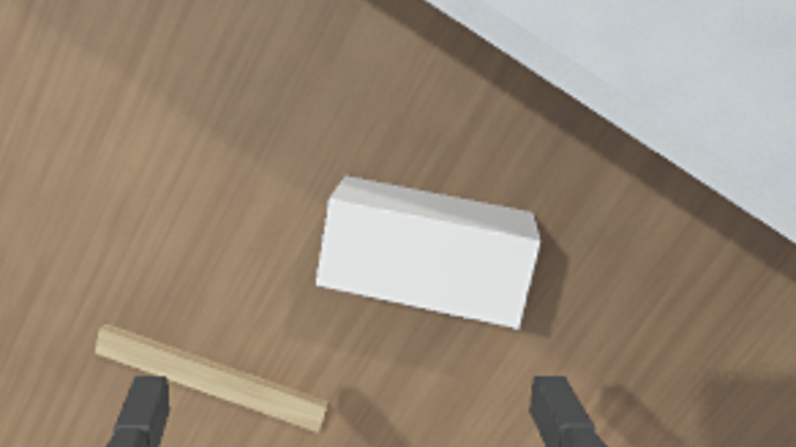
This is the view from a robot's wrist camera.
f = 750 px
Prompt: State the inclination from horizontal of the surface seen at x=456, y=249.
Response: 0°

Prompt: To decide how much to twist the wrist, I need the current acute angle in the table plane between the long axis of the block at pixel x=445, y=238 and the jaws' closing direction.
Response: 8°

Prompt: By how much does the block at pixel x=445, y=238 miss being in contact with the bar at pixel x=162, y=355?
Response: 2.0 inches

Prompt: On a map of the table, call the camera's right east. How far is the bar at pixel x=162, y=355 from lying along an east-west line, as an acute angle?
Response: 17°

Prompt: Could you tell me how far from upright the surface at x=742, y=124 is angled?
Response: 90°

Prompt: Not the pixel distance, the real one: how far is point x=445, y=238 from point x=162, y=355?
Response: 4.4 inches

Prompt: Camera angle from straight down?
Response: 18°

